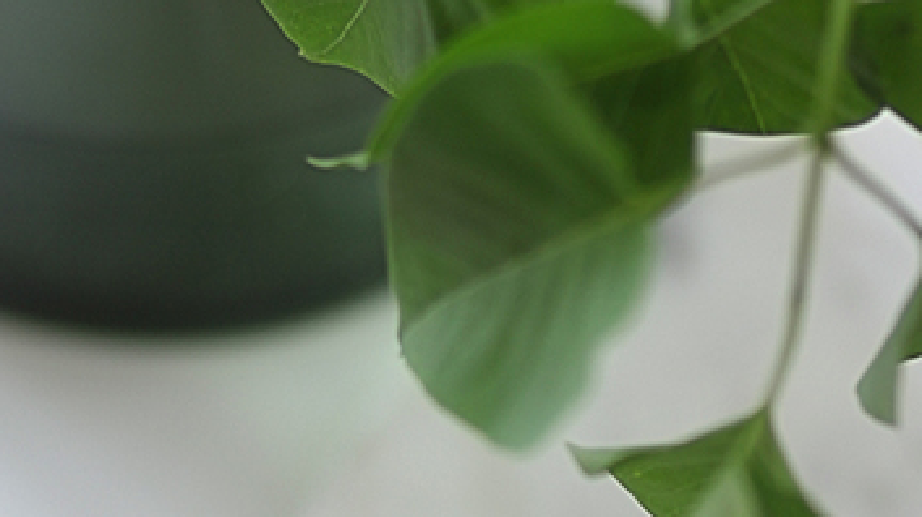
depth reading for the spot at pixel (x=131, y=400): 0.86 m
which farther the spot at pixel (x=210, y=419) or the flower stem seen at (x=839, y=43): the spot at pixel (x=210, y=419)
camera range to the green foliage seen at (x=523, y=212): 0.44 m
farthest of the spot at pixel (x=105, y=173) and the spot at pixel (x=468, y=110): the spot at pixel (x=105, y=173)
